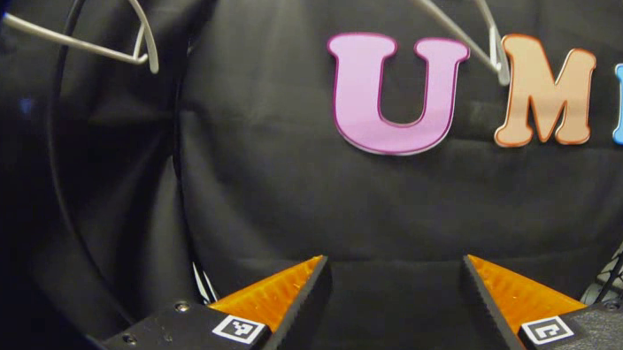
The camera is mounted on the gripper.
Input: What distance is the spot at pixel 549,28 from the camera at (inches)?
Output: I'd estimate 15.9 in.
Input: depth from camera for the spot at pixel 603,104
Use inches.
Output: Estimated at 15.9 in.
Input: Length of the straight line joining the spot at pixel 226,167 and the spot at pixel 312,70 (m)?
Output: 0.297 m or so.
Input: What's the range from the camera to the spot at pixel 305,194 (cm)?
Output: Its depth is about 58.6 cm.
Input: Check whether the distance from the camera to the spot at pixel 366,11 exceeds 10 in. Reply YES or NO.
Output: YES
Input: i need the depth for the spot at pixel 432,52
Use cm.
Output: About 49.6 cm.
